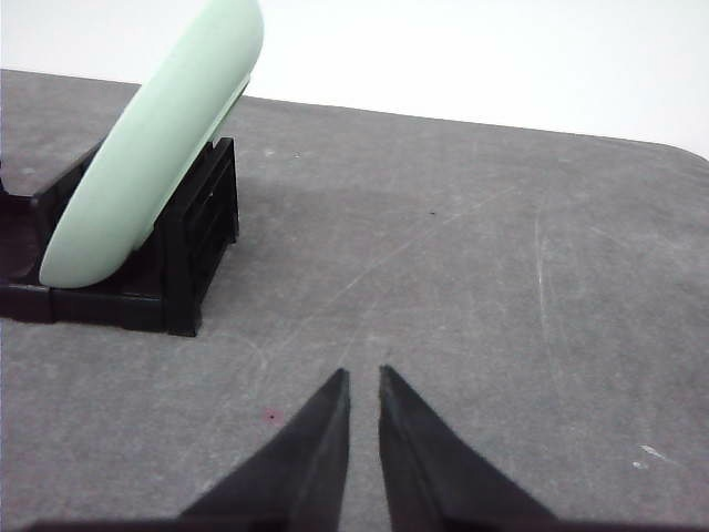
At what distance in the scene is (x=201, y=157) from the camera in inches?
12.07

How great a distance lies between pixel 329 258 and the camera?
37.7 cm

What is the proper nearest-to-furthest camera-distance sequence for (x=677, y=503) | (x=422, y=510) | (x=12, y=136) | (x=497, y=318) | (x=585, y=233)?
(x=422, y=510) → (x=677, y=503) → (x=497, y=318) → (x=585, y=233) → (x=12, y=136)

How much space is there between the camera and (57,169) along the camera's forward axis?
450mm

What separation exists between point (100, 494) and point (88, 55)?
0.64 m

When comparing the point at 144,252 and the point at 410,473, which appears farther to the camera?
the point at 144,252

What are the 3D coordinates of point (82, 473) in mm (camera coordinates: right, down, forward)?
(-122, 91, 218)

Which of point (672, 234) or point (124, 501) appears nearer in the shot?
point (124, 501)

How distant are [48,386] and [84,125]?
38.0cm

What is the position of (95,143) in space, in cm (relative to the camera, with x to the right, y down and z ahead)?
(-26.9, -12.1, 50.5)

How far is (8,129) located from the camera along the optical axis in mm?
511

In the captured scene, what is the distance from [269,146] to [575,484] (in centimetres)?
43.4

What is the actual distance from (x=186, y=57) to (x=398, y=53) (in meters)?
0.50

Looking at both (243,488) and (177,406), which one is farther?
(177,406)

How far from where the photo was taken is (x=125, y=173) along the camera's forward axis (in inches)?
8.29

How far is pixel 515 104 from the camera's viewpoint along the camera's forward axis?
680 mm

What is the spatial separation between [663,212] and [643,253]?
0.11m

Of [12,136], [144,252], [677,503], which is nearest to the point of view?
[677,503]

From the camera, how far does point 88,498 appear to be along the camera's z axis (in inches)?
8.23

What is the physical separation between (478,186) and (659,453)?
314mm

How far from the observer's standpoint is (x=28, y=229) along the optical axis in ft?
1.18

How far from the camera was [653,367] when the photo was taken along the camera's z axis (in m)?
0.31

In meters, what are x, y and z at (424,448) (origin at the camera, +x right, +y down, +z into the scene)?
(0.010, 0.031, 0.084)
